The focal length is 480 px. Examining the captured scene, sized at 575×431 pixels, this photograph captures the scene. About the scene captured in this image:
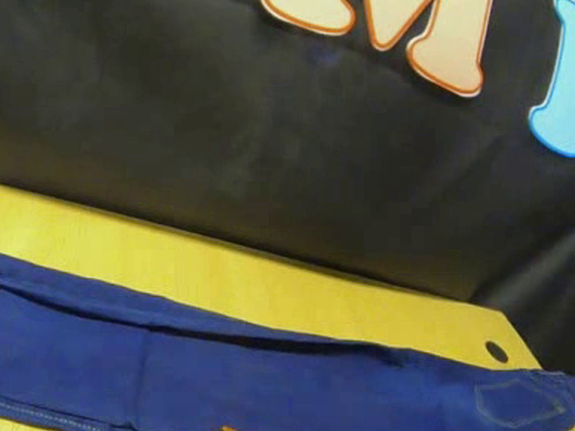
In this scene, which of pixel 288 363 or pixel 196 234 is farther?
pixel 196 234

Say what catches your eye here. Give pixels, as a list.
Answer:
- waist (554, 396)

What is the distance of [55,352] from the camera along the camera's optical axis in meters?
0.32

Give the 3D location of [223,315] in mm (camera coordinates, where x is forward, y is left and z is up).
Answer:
(468, 62, -114)

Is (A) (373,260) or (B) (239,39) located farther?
(A) (373,260)

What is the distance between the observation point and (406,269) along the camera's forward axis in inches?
28.13

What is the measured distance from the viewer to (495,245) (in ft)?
2.44

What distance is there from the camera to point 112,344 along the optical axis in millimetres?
357

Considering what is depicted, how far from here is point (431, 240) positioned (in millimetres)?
693

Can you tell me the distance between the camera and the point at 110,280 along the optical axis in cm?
45.2

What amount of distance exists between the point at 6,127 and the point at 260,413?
0.43m

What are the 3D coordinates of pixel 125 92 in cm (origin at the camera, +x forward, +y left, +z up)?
(46.9, 16.3, 15.1)

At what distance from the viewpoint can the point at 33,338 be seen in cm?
31.7

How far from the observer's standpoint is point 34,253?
43.1 cm

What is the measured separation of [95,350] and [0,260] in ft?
0.42

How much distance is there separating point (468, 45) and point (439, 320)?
442 mm

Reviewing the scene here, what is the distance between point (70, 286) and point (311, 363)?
0.821ft

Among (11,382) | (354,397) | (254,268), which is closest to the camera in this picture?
(11,382)
